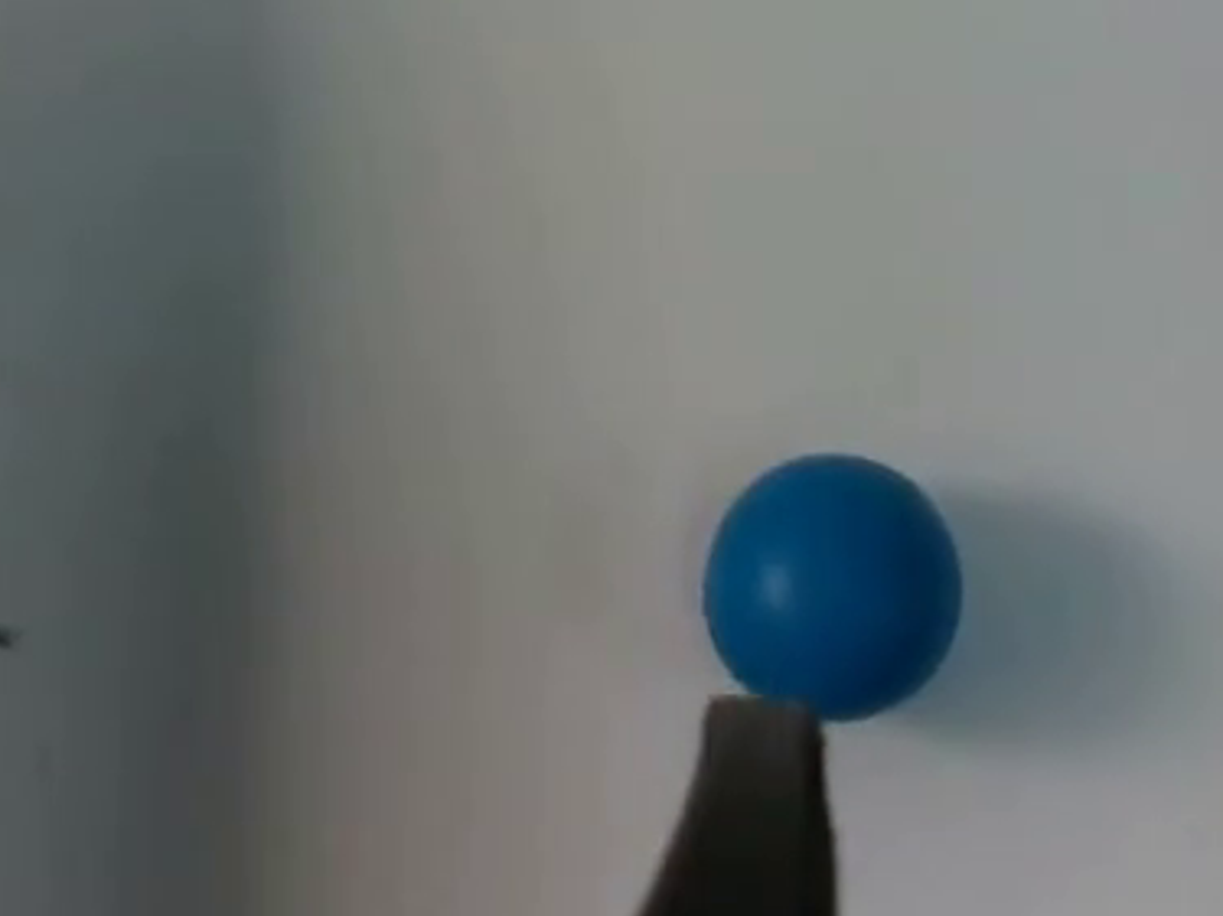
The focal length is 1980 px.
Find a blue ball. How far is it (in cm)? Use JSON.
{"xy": [830, 578], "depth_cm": 31.8}
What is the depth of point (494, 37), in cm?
38.0
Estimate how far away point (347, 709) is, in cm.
35.1
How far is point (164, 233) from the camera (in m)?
0.368
